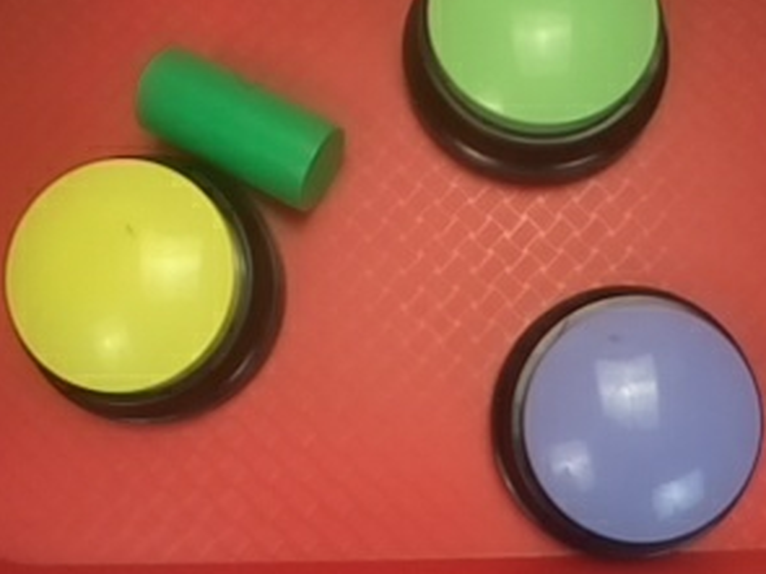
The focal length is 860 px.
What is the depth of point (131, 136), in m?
0.284
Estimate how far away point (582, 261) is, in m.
0.285
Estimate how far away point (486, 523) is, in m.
0.280
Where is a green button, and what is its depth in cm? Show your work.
Location: (543, 19)
Endpoints: (429, 22), (658, 22)
Span in pixels = 658 - 429 = 229 px
Physical span ≈ 7.0 cm
Distance from the camera = focal length · physical span / span in pixels = 860 · 7.0 / 229 = 26.3 cm
